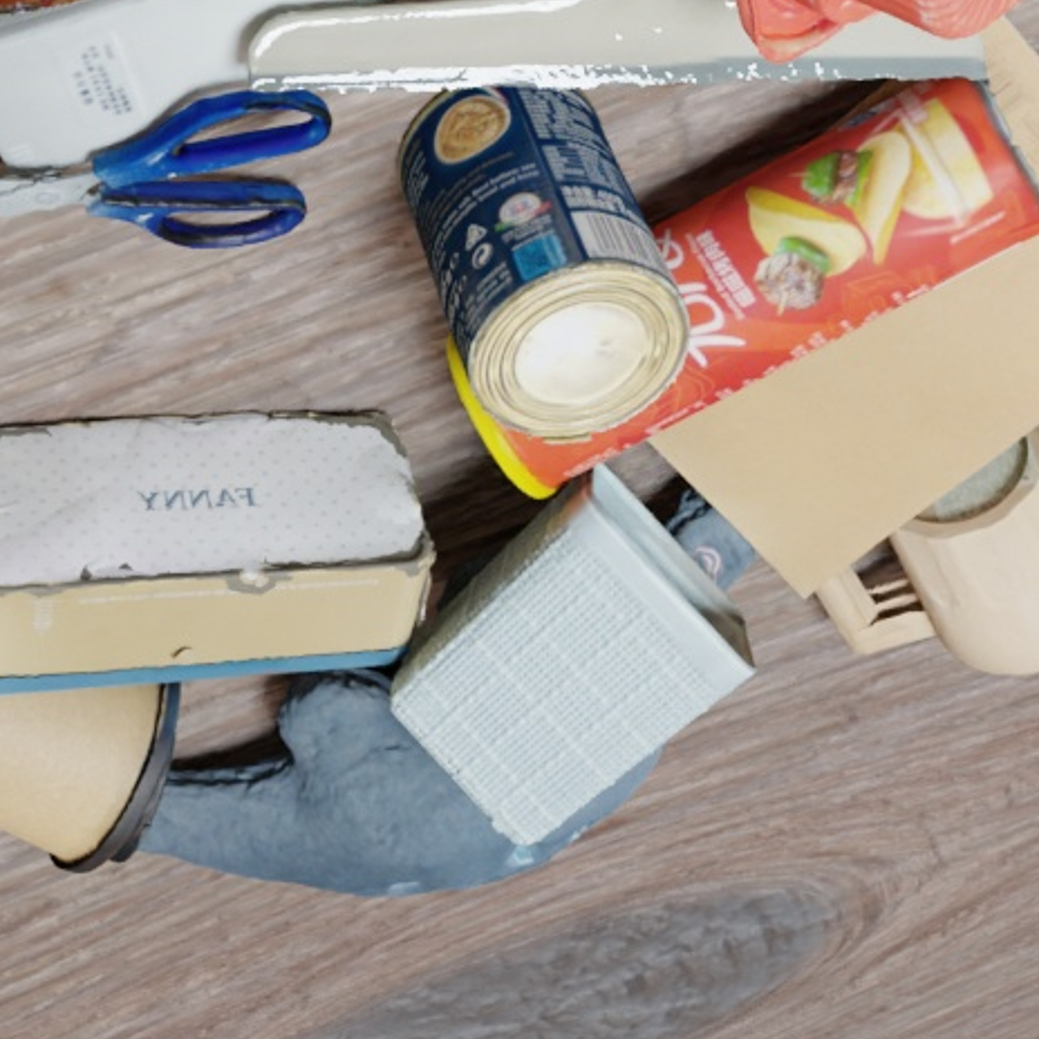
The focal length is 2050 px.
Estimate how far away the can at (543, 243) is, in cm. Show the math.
Endpoints: (480, 86), (607, 429)
Real size ~ 12.3 cm
Apparent size = sqrt((607 - 480)**2 + (429 - 86)**2) = 366 px
Distance from the camera = focal length * real size / apparent size = 2050 * 12.3 / 366 = 68.9 cm
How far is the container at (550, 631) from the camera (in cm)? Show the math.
Endpoints: (444, 773), (688, 552)
Real size ~ 12.5 cm
Apparent size = sqrt((688 - 444)**2 + (773 - 552)**2) = 329 px
Distance from the camera = focal length * real size / apparent size = 2050 * 12.5 / 329 = 77.9 cm
